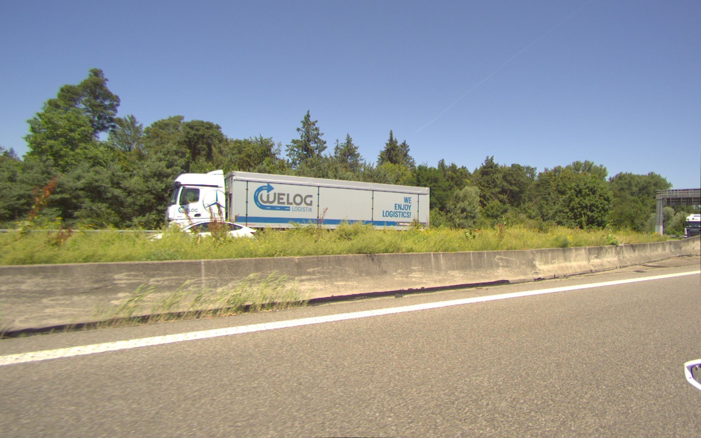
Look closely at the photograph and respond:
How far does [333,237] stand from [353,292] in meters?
1.29

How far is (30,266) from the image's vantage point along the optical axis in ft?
15.5

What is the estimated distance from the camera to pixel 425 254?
8330 mm

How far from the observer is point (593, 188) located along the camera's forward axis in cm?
5801

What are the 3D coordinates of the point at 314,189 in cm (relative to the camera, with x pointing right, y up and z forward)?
(-227, 179, 2115)

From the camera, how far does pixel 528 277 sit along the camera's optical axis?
9795 mm

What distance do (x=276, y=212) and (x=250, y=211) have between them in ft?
4.66

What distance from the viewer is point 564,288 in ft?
26.7

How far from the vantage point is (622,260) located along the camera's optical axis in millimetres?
14304

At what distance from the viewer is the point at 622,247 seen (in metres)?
14.8

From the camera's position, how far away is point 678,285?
350 inches

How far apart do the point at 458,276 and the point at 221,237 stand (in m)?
5.53

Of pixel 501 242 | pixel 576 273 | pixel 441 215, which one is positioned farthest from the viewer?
pixel 441 215

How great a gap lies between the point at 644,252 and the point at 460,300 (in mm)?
15037

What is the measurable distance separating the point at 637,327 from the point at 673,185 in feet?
262

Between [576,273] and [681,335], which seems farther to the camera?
[576,273]

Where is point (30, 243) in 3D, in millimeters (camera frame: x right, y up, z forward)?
(-4875, -318, 5425)

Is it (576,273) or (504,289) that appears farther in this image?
(576,273)

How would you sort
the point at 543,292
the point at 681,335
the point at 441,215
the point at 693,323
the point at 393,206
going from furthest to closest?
the point at 441,215
the point at 393,206
the point at 543,292
the point at 693,323
the point at 681,335

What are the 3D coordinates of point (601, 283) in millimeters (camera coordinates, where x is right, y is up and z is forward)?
(6149, -1480, 8920)

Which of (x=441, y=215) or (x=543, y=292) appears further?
(x=441, y=215)

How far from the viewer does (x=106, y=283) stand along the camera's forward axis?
5.10 meters

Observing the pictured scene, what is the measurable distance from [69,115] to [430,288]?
48.0 meters
